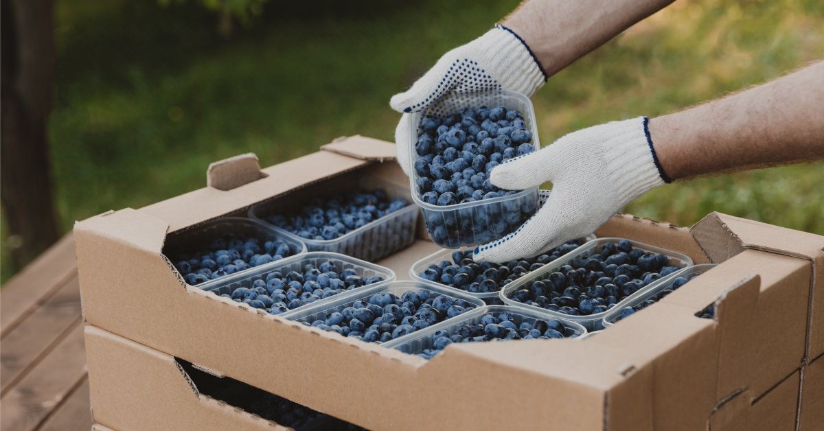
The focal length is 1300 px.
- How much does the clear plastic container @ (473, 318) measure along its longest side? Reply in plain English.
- It's about 17.4cm long.
